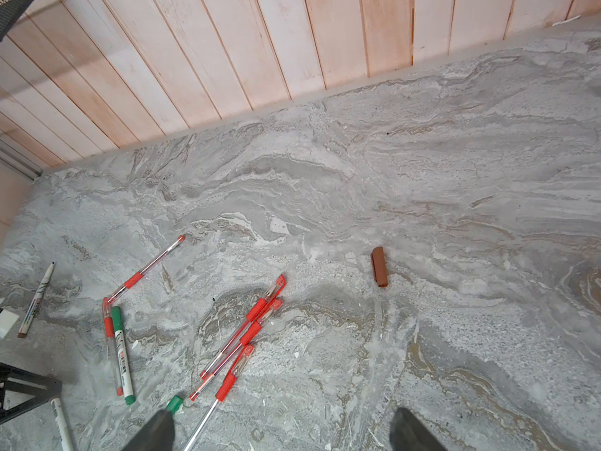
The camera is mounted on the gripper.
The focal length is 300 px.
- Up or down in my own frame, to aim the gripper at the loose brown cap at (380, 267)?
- Down.
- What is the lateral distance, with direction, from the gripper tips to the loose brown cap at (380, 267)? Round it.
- Right: 11 cm.
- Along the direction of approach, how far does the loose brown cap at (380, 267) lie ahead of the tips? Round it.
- Roughly 22 cm.
